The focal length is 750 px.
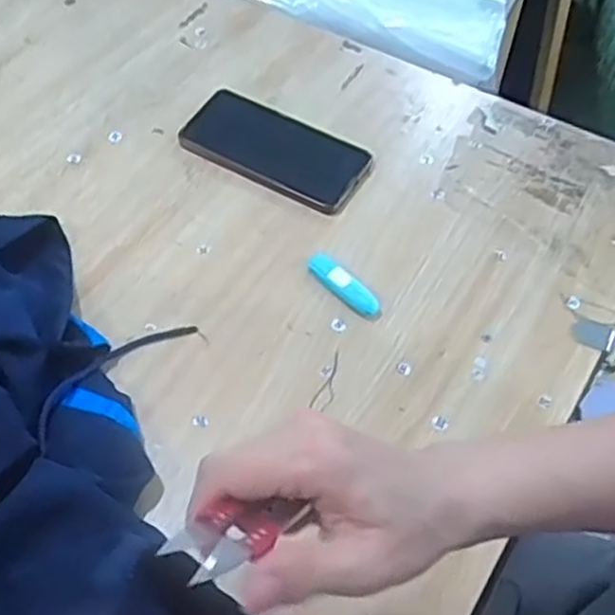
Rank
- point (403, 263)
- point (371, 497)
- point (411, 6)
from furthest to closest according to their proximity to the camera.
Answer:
point (411, 6), point (403, 263), point (371, 497)

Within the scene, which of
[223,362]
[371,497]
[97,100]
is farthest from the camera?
[97,100]

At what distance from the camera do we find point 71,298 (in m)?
0.583

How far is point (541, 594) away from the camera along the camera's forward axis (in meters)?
0.489

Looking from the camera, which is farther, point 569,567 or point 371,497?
point 569,567

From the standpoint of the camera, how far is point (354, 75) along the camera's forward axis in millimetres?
745

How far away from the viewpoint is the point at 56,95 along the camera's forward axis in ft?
2.320

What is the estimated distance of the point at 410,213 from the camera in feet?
2.163

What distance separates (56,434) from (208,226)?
0.739 feet

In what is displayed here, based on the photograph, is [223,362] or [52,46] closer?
[223,362]

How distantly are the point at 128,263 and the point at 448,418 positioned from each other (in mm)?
280

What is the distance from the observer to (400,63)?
2.483ft

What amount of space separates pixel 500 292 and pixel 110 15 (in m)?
0.489

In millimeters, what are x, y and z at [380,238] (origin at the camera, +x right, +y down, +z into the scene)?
(60, -58, 648)

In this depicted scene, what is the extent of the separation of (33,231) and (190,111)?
20.4 cm

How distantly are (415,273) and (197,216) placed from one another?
0.189m

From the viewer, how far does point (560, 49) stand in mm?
1390

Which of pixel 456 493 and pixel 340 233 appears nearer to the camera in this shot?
pixel 456 493

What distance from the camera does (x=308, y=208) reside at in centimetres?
64.7

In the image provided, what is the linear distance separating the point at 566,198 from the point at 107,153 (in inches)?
15.88

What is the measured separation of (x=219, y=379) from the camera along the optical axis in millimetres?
558

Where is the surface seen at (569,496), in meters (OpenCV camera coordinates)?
(0.111, 0.081, 0.339)

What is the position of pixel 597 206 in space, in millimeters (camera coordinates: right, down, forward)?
(239, -85, 663)
